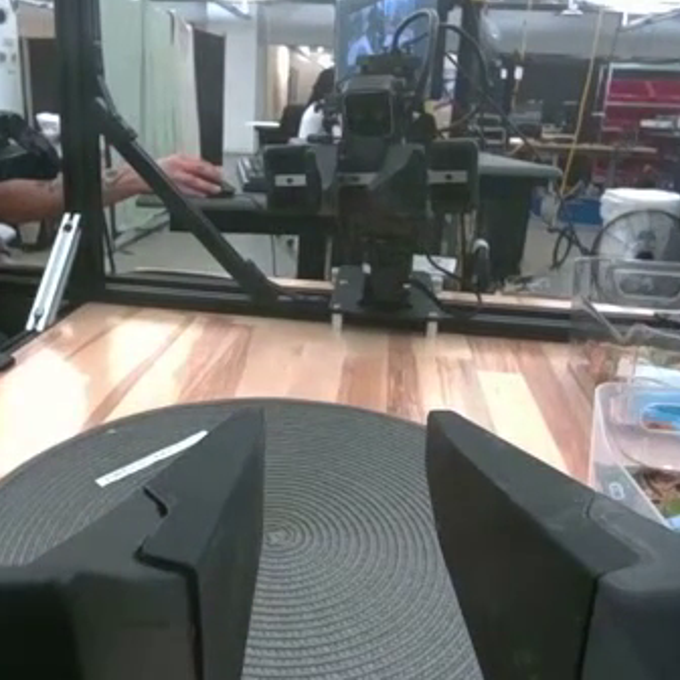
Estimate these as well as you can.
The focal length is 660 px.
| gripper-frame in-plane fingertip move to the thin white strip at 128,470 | 12 centimeters left; 20 centimeters down |
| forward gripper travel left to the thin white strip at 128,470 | 29 centimeters |
